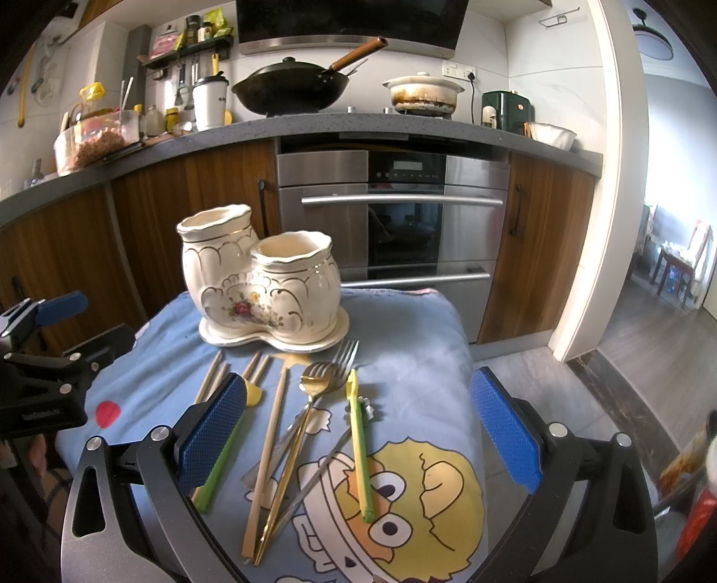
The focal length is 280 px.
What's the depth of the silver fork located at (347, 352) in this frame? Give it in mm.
Looking through the camera, the silver fork located at (347, 352) is about 296 mm away.
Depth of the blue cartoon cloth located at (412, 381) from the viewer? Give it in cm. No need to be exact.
From the lens, the blue cartoon cloth located at (412, 381) is about 26 cm away.
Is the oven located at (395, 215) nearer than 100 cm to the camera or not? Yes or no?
Yes.
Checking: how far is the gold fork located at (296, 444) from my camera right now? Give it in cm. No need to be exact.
The gold fork located at (296, 444) has a depth from the camera of 20 cm.
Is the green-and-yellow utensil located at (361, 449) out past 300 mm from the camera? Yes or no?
No.
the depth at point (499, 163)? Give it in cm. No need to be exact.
From the viewpoint of this photo, point (499, 163) is 60 cm away.
